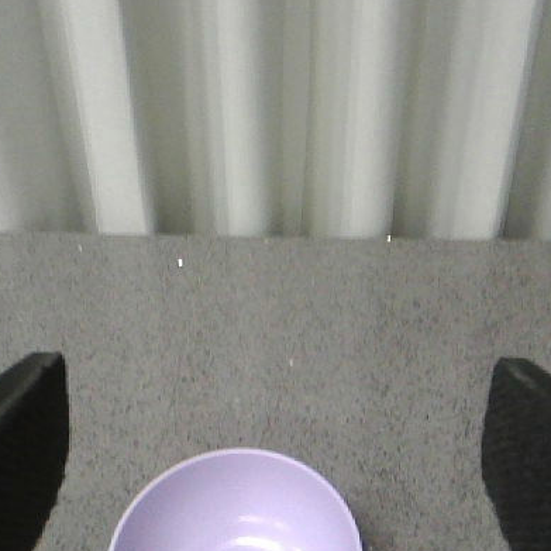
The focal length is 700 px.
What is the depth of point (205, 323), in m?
0.628
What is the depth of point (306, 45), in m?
0.667
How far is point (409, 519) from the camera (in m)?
0.458
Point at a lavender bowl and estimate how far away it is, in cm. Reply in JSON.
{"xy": [234, 520], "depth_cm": 43.1}
